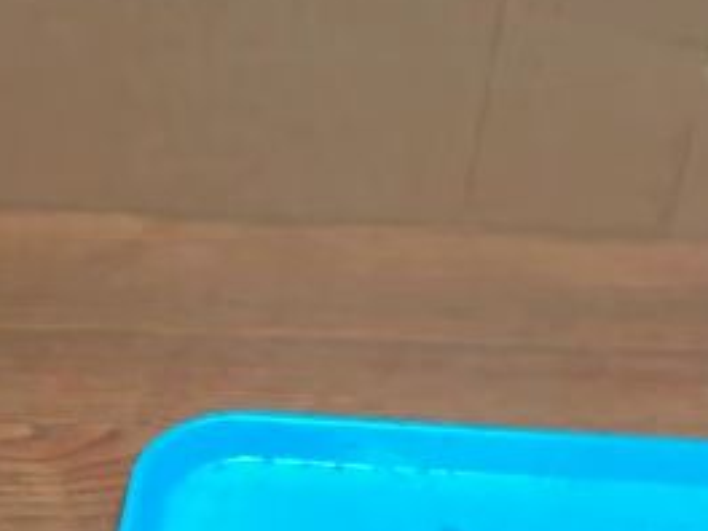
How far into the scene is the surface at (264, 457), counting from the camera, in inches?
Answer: 14.6 in
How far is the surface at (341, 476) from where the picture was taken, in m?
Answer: 0.368 m
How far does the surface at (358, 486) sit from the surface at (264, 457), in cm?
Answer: 4.2 cm
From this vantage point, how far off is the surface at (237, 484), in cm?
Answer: 35.5 cm
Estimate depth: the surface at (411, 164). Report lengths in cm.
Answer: 61.9 cm
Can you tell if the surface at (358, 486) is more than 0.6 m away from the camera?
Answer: No
